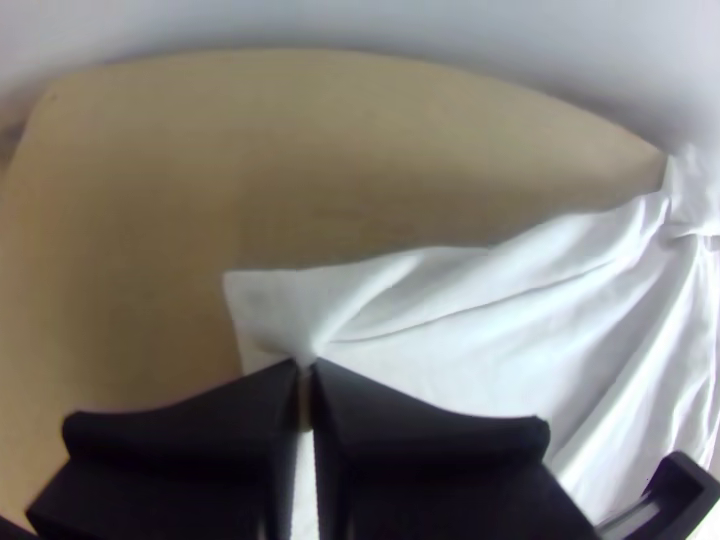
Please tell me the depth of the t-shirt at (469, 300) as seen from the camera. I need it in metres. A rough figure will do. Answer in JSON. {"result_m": 0.17}
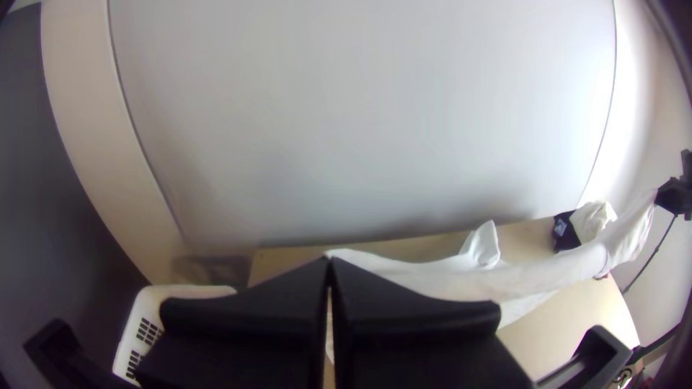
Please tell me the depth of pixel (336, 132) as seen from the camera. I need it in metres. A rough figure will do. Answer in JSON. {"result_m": 0.64}
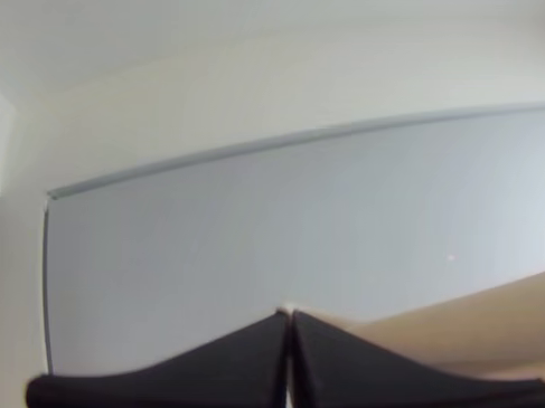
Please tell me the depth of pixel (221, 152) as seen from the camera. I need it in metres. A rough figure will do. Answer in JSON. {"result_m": 1.04}
